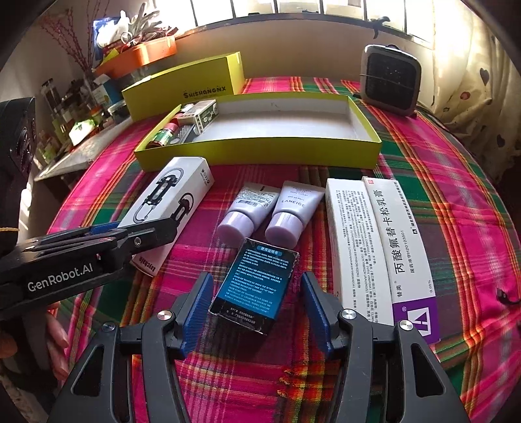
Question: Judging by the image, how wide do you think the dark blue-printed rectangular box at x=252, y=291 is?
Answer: 3.5cm

